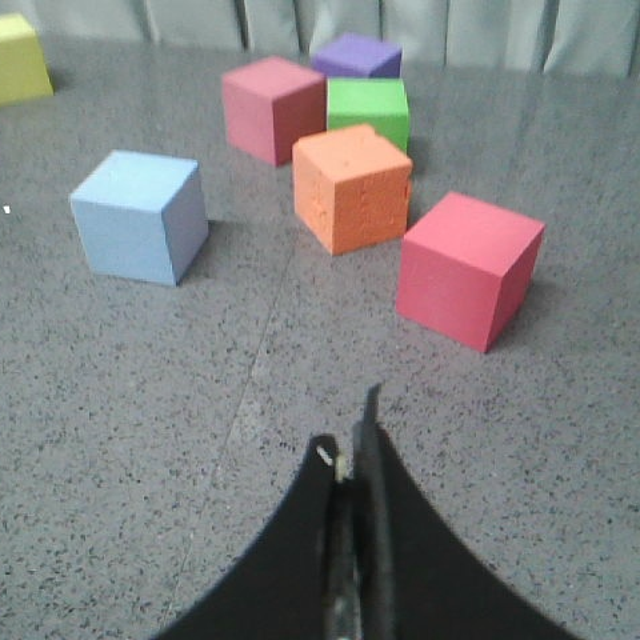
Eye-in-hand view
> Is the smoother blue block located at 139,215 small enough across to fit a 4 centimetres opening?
No
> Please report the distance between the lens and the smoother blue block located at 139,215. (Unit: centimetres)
Somewhere near 39.3 centimetres.
